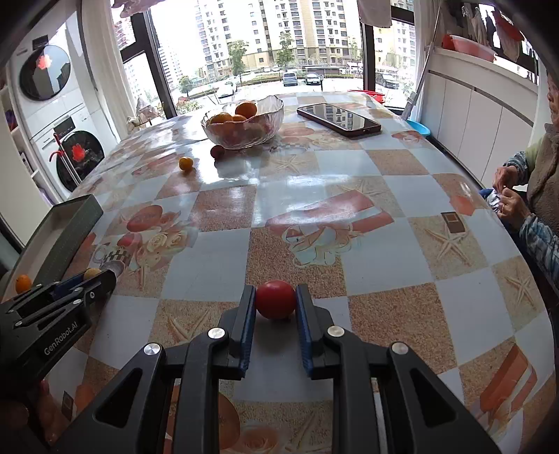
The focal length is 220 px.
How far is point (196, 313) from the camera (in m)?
0.129
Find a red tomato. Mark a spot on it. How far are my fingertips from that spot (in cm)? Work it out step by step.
Where the fingertips would meet: pixel (276, 299), depth ≈ 12.9 cm
Red tomato: pixel (275, 299), depth ≈ 10.2 cm
Ahead = object depth - fingertip depth = 10.2 - 12.9 = -2.7 cm
Right of the fingertips ≈ -0.1 cm
Down from the fingertips ≈ -0.8 cm
Distance = sqrt(ahead^2 + right^2 + down^2) = sqrt((-2.7)^2 + (-0.1)^2 + (-0.8)^2) = 2.8 cm
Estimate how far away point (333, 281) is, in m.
0.131
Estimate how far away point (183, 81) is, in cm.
202.7
